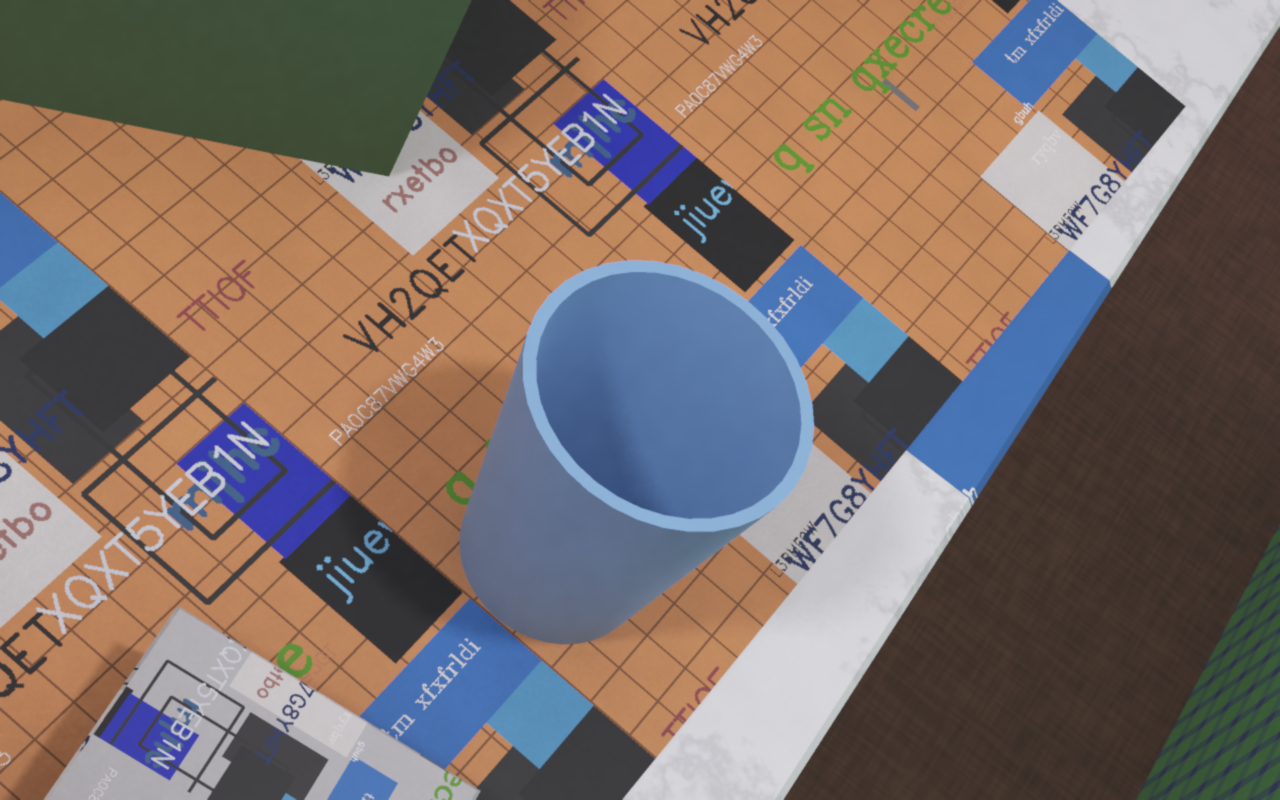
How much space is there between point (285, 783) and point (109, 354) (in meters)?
0.124

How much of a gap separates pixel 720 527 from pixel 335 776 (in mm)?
95

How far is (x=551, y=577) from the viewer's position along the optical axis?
536 millimetres

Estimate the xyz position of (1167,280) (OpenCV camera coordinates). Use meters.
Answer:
(0.432, -0.098, 1.977)

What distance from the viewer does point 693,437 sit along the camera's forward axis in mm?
562

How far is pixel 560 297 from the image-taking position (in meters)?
0.520

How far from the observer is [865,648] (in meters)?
0.600

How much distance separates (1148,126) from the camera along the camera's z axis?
73.1 centimetres

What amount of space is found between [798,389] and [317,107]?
14.9 cm

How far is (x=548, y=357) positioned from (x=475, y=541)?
49 millimetres

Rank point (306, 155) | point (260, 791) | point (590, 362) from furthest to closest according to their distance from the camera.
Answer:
point (306, 155), point (590, 362), point (260, 791)

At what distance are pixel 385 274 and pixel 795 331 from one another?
0.112 meters

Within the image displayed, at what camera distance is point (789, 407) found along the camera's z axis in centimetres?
53.2

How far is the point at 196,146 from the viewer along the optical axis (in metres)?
0.604

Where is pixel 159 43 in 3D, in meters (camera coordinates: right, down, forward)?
(-0.114, -0.085, 0.573)

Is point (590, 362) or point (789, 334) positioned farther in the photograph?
point (789, 334)

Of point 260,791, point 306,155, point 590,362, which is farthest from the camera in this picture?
point 306,155

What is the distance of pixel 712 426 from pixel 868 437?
8.8 centimetres

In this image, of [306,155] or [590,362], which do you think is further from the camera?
[306,155]

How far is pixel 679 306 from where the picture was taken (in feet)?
1.775

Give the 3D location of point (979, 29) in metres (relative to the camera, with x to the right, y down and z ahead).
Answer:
(0.102, -0.112, 0.726)

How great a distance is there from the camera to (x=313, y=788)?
0.499m

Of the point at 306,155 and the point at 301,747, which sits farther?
the point at 306,155
